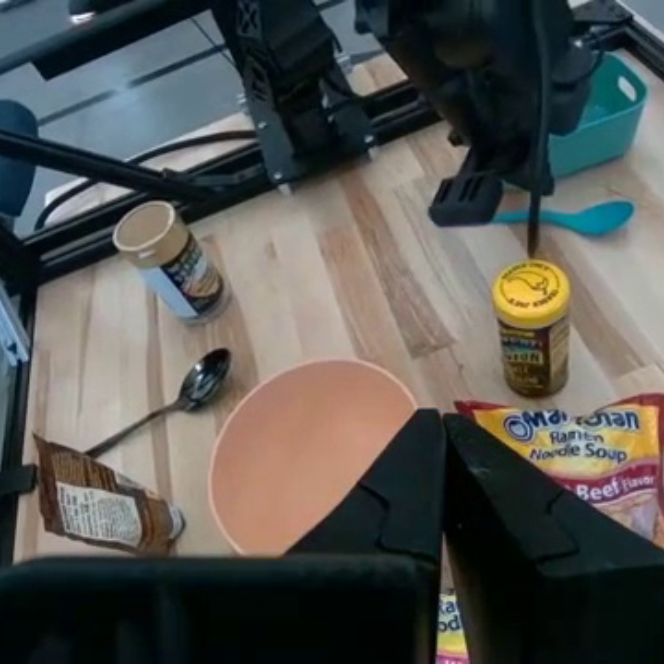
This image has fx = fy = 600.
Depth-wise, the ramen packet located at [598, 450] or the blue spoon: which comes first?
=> The ramen packet.
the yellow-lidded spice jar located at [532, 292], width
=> 4.5 centimetres.
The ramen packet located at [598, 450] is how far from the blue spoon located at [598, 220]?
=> 25.3 centimetres.
